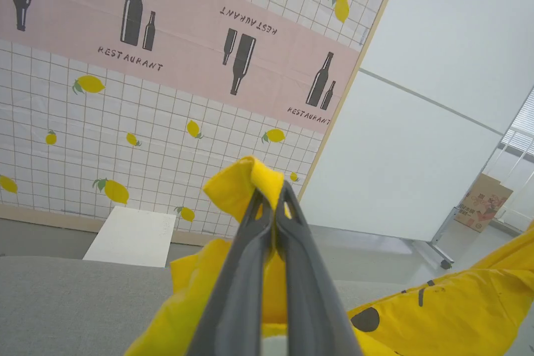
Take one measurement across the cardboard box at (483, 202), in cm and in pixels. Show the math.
Real size: about 47.3 cm
Edges: (468, 226), (498, 180)
Apparent size = sqrt((498 - 468)^2 + (226 - 180)^2) = 55 px
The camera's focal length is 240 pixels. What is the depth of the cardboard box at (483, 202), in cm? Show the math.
Depth = focal length * real size / apparent size = 240 * 47.3 / 55 = 206.4 cm
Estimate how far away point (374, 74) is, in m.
1.04
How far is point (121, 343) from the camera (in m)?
0.32
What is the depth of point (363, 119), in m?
1.12
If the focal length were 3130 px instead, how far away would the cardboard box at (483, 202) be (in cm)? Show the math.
Depth = focal length * real size / apparent size = 3130 * 47.3 / 55 = 2691.8 cm
